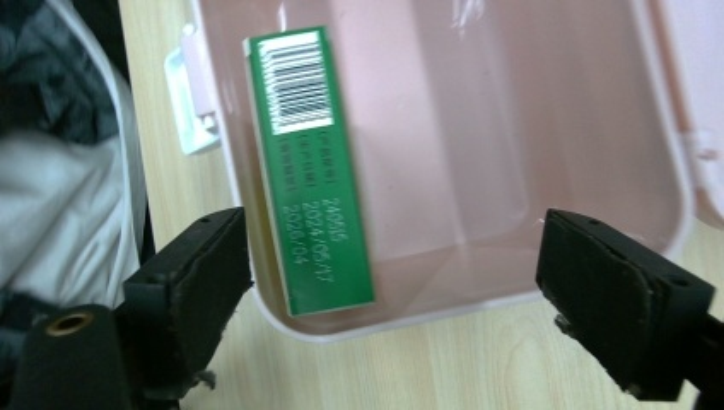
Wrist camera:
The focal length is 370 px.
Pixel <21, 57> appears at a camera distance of 29 centimeters.
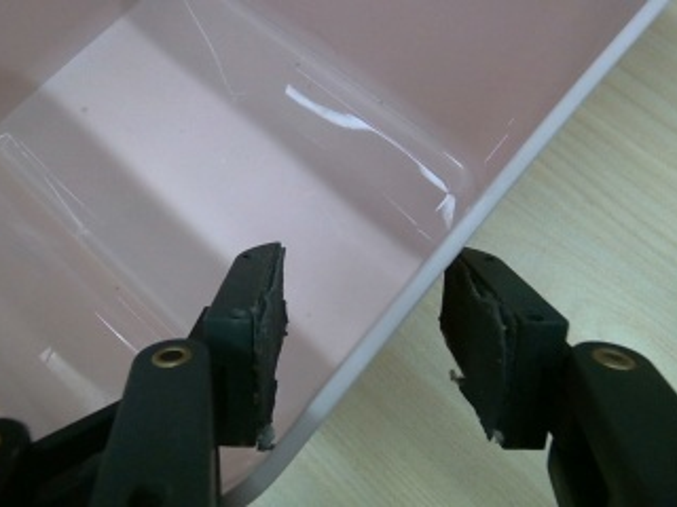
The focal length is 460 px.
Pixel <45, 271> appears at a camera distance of 20 centimeters.
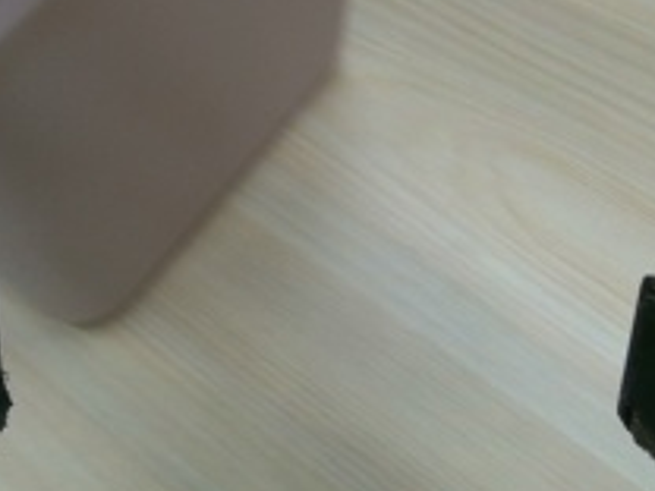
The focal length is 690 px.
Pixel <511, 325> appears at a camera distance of 22 centimeters.
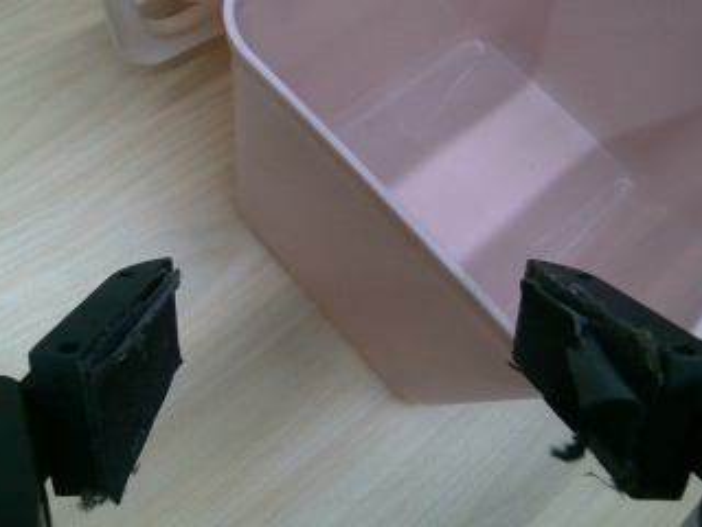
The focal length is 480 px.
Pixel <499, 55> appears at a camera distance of 32 centimeters.
